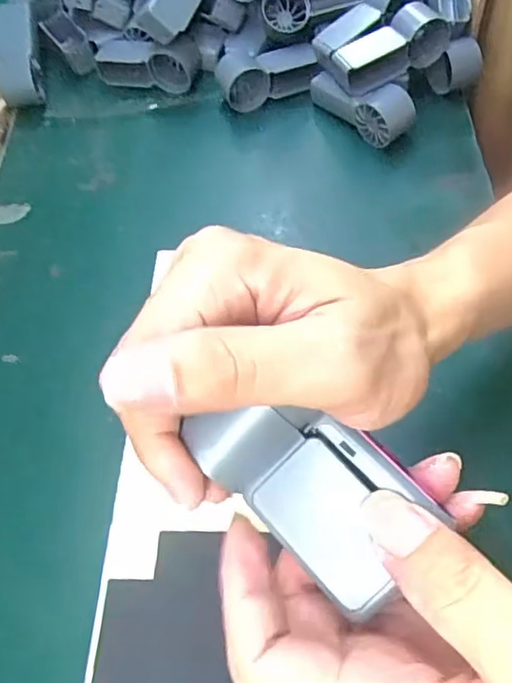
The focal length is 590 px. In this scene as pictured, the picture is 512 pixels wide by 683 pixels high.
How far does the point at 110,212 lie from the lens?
0.464m

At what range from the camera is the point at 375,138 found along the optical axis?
457 mm

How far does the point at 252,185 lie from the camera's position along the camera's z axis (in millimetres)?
455

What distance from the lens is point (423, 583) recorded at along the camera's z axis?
0.158m

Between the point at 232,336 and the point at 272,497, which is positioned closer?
the point at 232,336

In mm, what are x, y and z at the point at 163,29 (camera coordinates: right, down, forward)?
(-78, -264, 491)

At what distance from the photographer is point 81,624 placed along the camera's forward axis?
33.4 cm

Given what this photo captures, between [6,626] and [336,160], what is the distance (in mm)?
382

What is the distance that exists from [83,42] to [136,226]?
0.222m

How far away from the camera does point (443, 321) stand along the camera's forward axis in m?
0.205

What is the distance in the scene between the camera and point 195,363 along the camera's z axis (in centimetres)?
15.5

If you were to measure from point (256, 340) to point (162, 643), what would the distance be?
22.9cm

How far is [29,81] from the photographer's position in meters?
0.517

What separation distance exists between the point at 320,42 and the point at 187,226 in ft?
0.624

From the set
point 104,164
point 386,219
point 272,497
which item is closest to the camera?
point 272,497

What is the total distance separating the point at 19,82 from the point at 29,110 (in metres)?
0.025

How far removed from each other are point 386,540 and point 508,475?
21.8 cm

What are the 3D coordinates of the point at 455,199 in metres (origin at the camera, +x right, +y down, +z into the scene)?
(0.152, -0.108, 0.434)

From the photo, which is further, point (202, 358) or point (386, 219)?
point (386, 219)

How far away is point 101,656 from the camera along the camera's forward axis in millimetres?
312

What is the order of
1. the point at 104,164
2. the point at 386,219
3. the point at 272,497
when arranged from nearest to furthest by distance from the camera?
the point at 272,497 < the point at 386,219 < the point at 104,164

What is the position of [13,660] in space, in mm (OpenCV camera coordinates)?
(-128, 169, 326)
